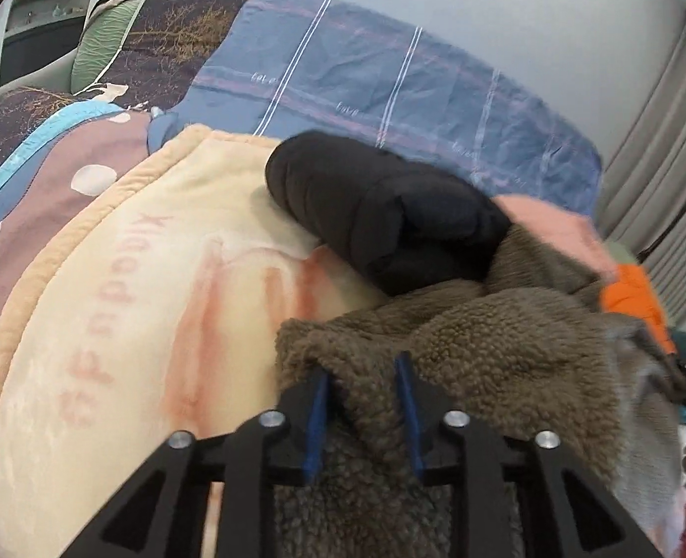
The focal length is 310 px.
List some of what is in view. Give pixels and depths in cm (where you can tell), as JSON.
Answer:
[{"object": "black puffer jacket", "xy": [386, 217], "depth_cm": 21.0}, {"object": "blue plaid cover", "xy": [386, 84], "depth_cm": 79.6}, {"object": "brown fleece garment", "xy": [485, 346]}]

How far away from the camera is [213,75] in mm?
652

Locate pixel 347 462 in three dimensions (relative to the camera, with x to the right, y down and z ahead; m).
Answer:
(0.001, 0.068, 0.101)

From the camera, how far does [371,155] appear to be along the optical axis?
26.7 cm

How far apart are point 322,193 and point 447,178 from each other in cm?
11.3

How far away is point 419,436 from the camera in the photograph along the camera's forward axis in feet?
0.239

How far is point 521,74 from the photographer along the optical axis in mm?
872

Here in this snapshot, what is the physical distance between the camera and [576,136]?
963 millimetres

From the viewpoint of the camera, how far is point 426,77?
81.2 centimetres

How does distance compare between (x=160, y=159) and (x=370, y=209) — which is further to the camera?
(x=160, y=159)

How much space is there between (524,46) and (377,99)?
28.17 inches

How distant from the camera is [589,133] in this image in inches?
39.73

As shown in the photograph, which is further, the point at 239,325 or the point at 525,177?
the point at 525,177

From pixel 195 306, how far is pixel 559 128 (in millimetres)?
1411

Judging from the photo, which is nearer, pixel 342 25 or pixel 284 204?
pixel 284 204

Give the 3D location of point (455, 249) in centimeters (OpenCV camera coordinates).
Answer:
(9.7, -2.6, 25.3)

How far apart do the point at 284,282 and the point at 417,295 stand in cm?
10.4

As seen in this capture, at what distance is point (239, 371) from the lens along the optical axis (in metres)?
0.177
